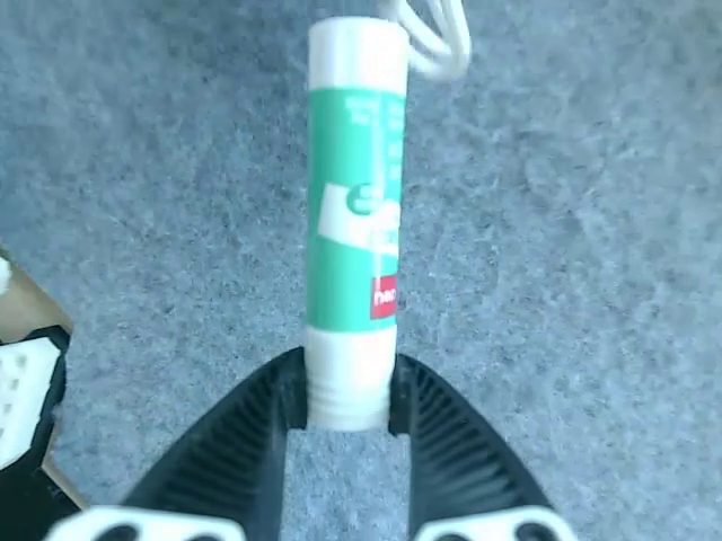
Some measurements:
**Question:** The spot at 660,71 is how far from the camera? Use a full sentence.
**Answer:** The spot at 660,71 has a depth from the camera of 0.231 metres.

**Question:** Which of the spot at 415,312 and the spot at 361,379 is at the front, depth-wise? Use a full sentence.
**Answer:** Looking at the spot at 415,312 and the spot at 361,379, the camera sits closer to the spot at 361,379.

**Question:** Distance, the spot at 227,162 to the spot at 35,344? Use a full sentence.
**Answer:** Between the spot at 227,162 and the spot at 35,344, the distance is 0.111 metres.

**Question:** distance camera the spot at 227,162
Use a full sentence.
**Answer:** Relative to the camera, the spot at 227,162 sits at a depth of 0.228 metres.

**Question:** Between the spot at 373,79 and the spot at 169,434, which is at greater depth? Use a full sentence.
**Answer:** From the camera's viewpoint, the farther of the spot at 373,79 and the spot at 169,434 is the spot at 169,434.

**Question:** How far does the camera sit from the spot at 35,344? Use a full sentence.
**Answer:** The depth of the spot at 35,344 is 0.215 metres.

